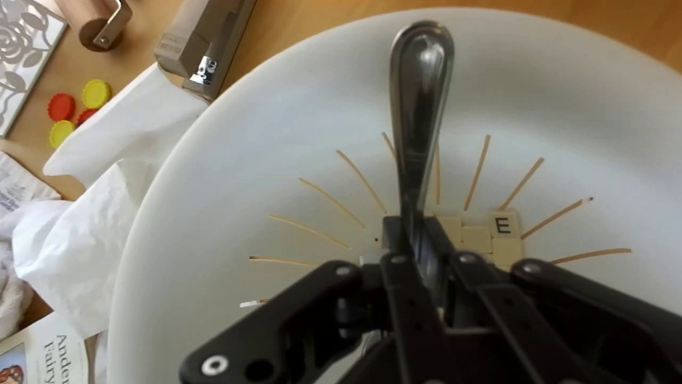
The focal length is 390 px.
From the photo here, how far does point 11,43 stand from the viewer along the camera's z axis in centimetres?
43.9

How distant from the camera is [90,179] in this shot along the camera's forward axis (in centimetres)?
41.1

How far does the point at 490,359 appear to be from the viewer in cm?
8.7

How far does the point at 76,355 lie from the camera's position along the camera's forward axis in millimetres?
358

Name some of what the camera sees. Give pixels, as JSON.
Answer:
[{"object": "silver spoon", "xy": [421, 80]}]

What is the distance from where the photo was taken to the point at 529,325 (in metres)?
0.089

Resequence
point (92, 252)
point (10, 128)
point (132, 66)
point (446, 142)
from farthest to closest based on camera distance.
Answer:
point (10, 128) > point (132, 66) > point (92, 252) > point (446, 142)

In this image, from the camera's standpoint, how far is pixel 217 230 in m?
0.207

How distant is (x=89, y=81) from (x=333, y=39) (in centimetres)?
39.6

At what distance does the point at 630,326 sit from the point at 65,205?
0.459 meters

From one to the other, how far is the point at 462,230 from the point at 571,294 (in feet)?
0.509

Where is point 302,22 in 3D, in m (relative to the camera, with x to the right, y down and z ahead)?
(-0.037, -0.157, 0.356)

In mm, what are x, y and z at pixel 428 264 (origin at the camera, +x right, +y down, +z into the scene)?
(33, 26, 149)

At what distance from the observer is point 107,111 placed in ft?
1.197

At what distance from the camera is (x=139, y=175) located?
37.8 cm

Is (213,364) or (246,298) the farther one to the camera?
(246,298)

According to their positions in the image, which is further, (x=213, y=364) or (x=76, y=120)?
(x=76, y=120)

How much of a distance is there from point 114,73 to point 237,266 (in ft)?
1.078
